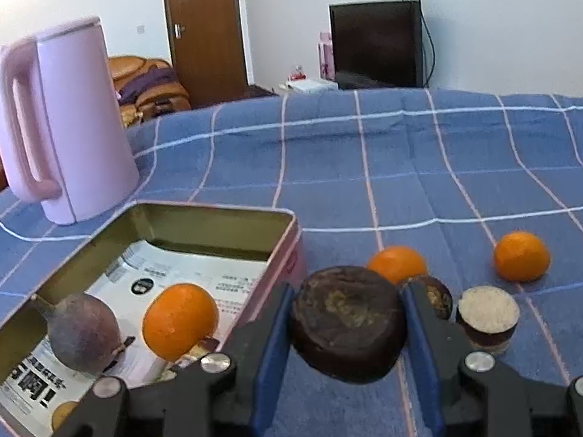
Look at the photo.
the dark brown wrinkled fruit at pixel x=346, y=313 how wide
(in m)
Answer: 0.035 metres
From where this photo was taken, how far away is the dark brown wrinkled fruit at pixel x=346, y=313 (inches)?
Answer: 4.1 inches
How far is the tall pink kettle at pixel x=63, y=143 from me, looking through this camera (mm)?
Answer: 300 millimetres
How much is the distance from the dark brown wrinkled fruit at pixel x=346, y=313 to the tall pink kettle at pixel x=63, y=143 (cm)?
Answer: 36.7 centimetres
